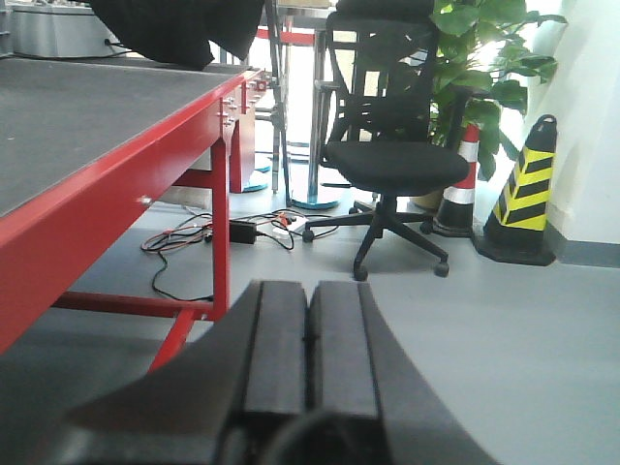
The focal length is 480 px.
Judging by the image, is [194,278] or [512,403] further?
[194,278]

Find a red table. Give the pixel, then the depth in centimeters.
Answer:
[117, 145], 68.0 centimeters

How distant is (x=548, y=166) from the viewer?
197.8 cm

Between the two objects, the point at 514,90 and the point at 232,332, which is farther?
the point at 514,90

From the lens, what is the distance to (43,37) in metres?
1.476

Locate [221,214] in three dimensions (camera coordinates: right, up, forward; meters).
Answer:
(-0.210, -0.015, 1.278)

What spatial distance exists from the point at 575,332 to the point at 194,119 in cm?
145.5

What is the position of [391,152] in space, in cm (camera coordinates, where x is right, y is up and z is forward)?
(36.4, 22.4, 189.2)

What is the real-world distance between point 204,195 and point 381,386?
1.247 meters

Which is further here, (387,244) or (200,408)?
(387,244)

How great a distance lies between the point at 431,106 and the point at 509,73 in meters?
0.447

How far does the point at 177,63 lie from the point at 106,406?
61.68 inches

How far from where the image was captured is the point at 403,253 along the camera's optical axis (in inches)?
83.03

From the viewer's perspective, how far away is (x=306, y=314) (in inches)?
4.05

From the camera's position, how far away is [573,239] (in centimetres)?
202.8

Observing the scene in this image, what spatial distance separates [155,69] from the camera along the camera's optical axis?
4.665 feet

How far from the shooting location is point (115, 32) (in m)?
1.403

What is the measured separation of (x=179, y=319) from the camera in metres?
1.371
